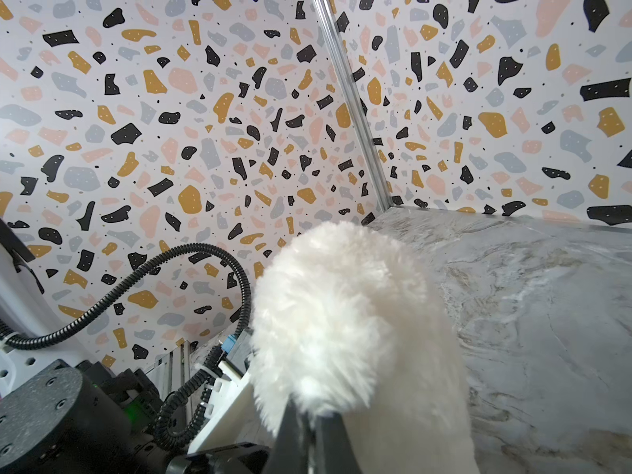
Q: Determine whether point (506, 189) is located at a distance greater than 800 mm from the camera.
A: no
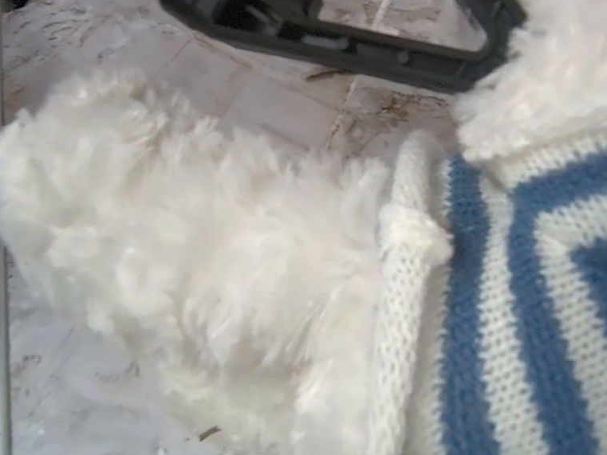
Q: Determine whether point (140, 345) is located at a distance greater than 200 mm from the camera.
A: no
